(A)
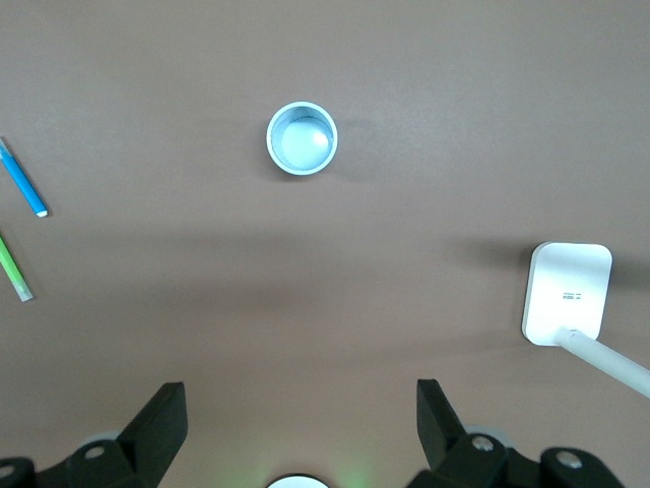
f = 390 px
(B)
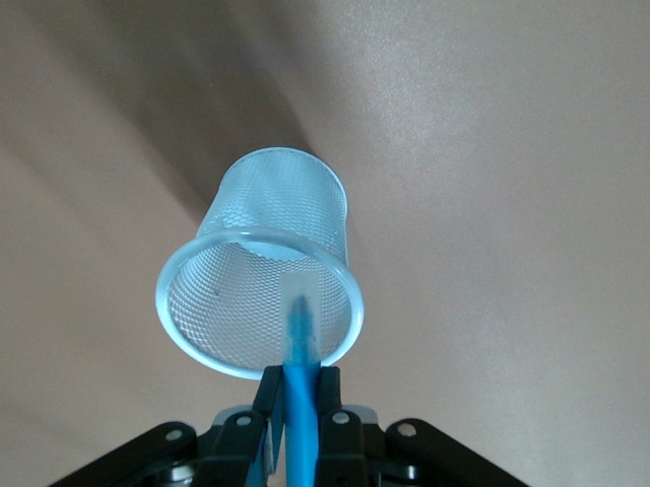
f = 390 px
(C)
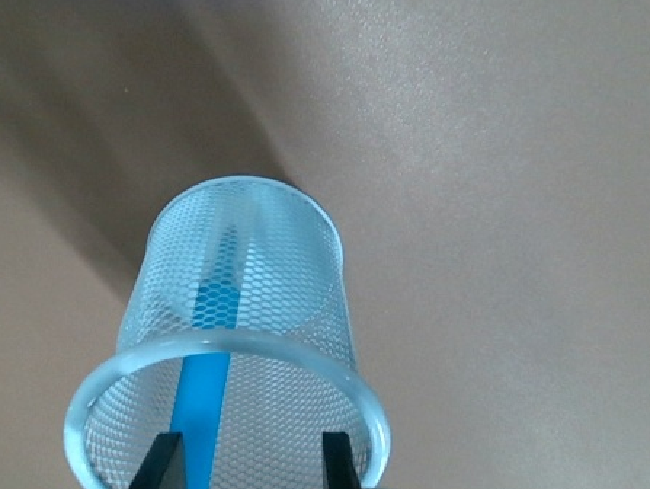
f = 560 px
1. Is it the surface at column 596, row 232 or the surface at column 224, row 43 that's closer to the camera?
surface at column 224, row 43
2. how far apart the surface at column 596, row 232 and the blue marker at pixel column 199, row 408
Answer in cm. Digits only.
17.5
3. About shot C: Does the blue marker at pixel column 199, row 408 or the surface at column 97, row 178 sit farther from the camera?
surface at column 97, row 178
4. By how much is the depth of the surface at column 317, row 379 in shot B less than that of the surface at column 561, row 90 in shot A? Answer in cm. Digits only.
42.4
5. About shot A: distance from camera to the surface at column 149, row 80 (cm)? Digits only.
57.2
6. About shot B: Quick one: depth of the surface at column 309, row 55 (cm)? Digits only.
19.5
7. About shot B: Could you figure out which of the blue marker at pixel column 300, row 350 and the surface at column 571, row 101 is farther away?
surface at column 571, row 101
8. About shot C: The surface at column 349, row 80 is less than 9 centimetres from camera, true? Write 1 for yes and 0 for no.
0
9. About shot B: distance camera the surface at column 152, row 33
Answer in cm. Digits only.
18.9
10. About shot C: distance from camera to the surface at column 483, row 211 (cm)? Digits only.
22.8
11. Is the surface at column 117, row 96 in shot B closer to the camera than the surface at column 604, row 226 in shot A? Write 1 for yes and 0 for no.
1
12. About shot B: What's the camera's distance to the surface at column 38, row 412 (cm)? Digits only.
37.9
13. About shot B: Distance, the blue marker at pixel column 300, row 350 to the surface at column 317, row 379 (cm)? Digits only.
1.3
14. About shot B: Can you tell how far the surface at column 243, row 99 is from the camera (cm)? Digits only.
20.7
